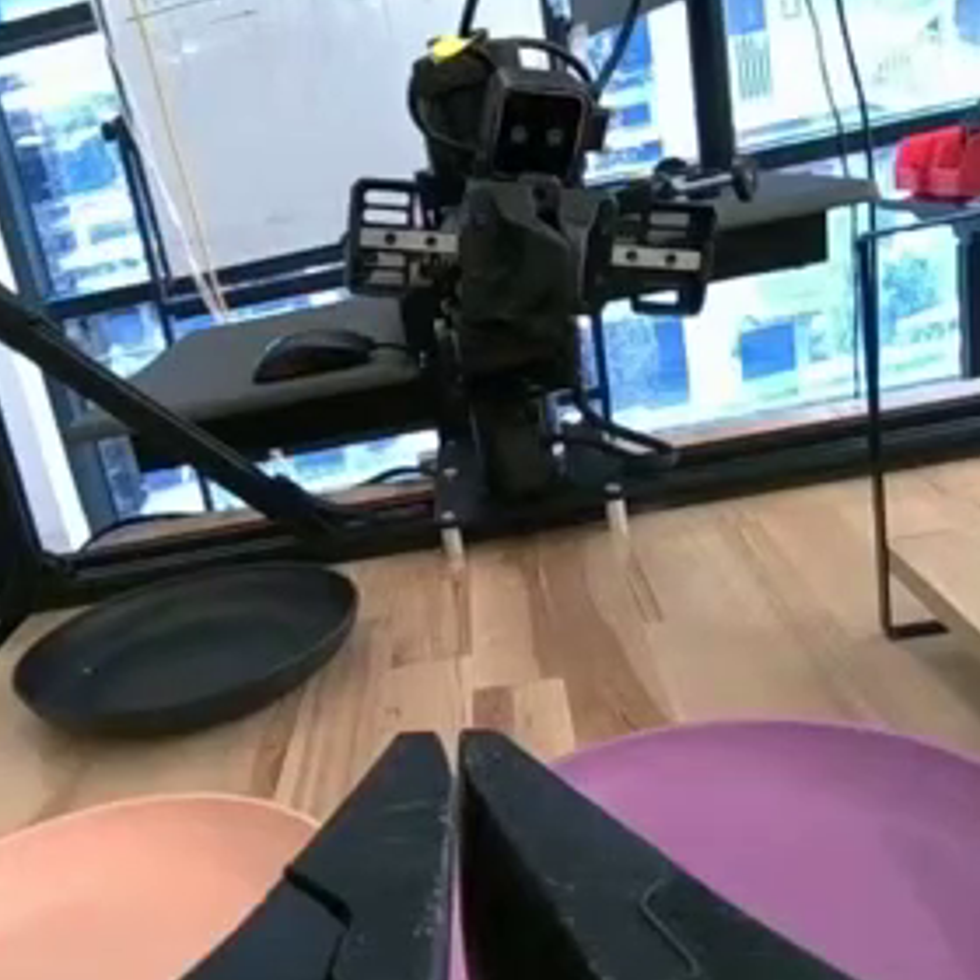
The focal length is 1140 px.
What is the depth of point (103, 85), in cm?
330.1
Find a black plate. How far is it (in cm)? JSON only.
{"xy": [187, 652], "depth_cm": 66.1}
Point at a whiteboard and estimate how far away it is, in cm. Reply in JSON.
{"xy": [288, 33], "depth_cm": 296.3}
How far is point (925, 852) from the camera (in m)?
0.36
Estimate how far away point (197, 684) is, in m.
0.62
